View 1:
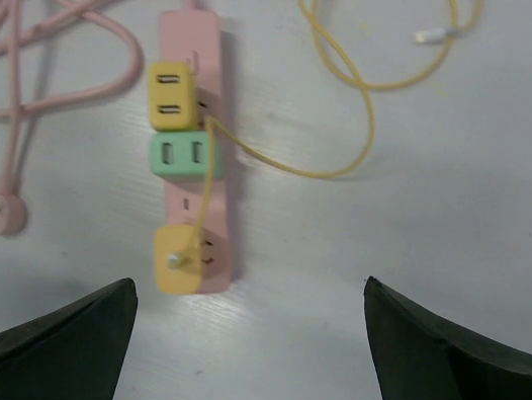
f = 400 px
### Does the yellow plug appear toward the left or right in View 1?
Left

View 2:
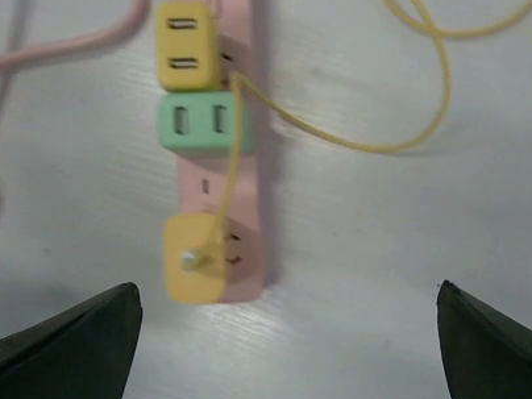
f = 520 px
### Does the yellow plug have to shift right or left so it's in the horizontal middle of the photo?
Right

